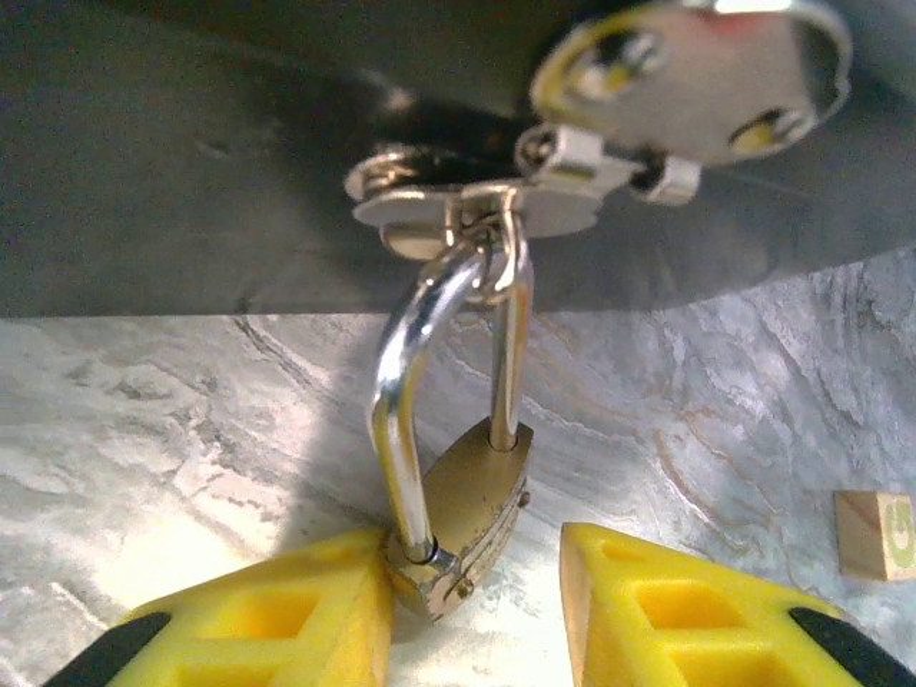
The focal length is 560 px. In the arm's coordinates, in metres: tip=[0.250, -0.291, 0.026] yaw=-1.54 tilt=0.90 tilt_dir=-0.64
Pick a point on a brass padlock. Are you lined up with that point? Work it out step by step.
Brass padlock: at (467, 501)
Going straight down, the gripper lands at: (473, 555)
Offset right in the image ≈ -0.005 m
Offset up in the image ≈ 0.009 m
Image right, in the arm's axes = (cos(yaw), sin(yaw)) = (cos(-1.54), sin(-1.54)) = (0.031, -1.000)
Image up, in the arm's axes = (-sin(yaw), cos(yaw)) = (1.000, 0.031)
Move = offset right × image right + offset up × image up = -0.005 × (0.031, -1.000) + 0.009 × (1.000, 0.031) = (0.009, 0.005) m
New position = tip + move = (0.250, -0.291) + (0.009, 0.005) = (0.259, -0.286) m
Distance to move = √(0.009² + 0.005²) = 0.010 m
Lined up (within 0.02 m)? 0.010 < 0.02, so yes
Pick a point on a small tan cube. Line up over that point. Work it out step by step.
Small tan cube: at (873, 533)
Going straight down, the gripper lands at: (473, 555)
Offset right in the image ≈ 0.172 m
Offset up in the image ≈ -0.007 m, after correcting for the viewing angle (in raw pixels, the point is above the landing spot)
Image right, in the arm's axes = (cos(yaw), sin(yaw)) = (cos(-1.54), sin(-1.54)) = (0.031, -1.000)
Image up, in the arm's axes = (-sin(yaw), cos(yaw)) = (1.000, 0.031)
Move = offset right × image right + offset up × image up = 0.172 × (0.031, -1.000) + (-0.007) × (1.000, 0.031) = (-0.002, -0.172) m
New position = tip + move = (0.250, -0.291) + (-0.002, -0.172) = (0.248, -0.463) m
Distance to move = √((-0.002)² + (-0.172)²) = 0.172 m
Lined up before the move (within 0.02 m)? 0.172 ≥ 0.02, so no
